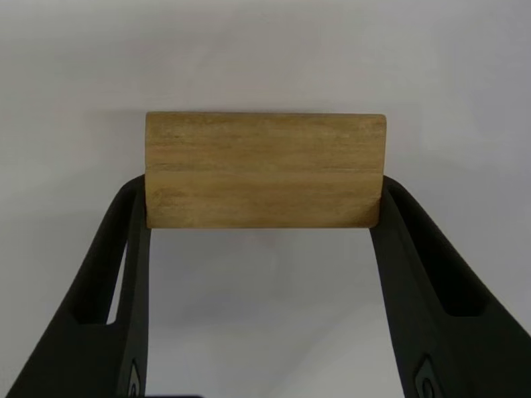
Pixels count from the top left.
need width of the arched building block @ (265, 170)
(Unit: inches)
About 1.2 in.
Need to know how long the arched building block @ (265, 170) is before moving on. (Unit: inches)
About 2.4 in.
What distance separates the arched building block @ (265, 170) from the camera (inches)?
About 4.4 in.
